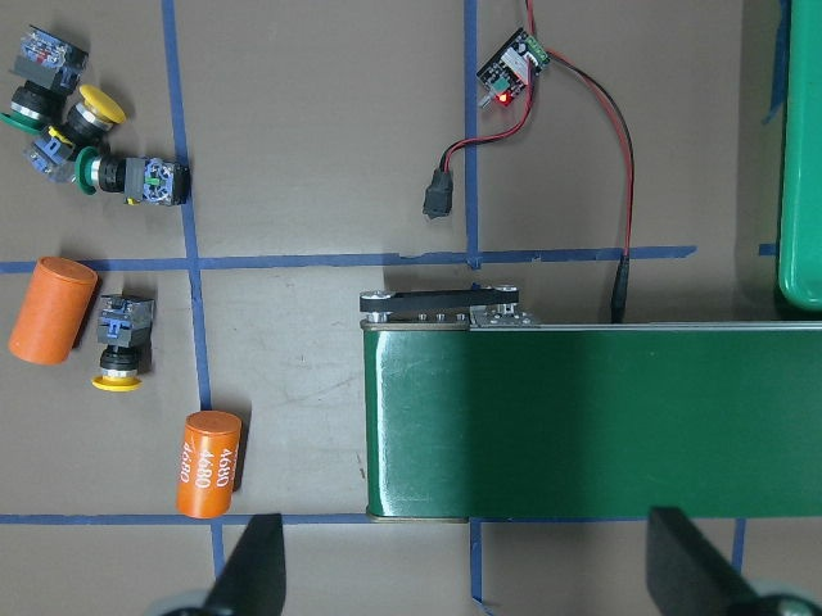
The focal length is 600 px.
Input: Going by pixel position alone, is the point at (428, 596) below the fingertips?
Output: Yes.
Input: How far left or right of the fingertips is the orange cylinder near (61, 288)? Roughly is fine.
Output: Probably 30 cm to the left.
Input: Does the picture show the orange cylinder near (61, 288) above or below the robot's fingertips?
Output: In the picture, the orange cylinder near (61, 288) is above the robot's fingertips.
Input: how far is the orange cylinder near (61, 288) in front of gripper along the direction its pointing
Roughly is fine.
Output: 32 cm in the pointing direction.
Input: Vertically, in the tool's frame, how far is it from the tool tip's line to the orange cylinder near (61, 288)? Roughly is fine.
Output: Move 4 cm up.
